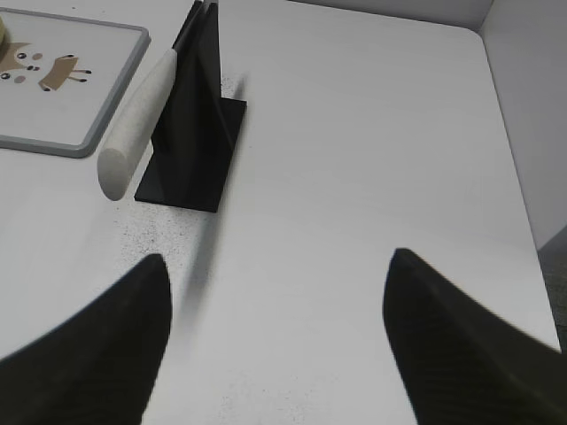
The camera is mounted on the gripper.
What lateral correction lines the TCP up with the black knife stand @ x=194, y=132? Left by 74 mm
distance from camera to the black knife stand @ x=194, y=132? 398 mm
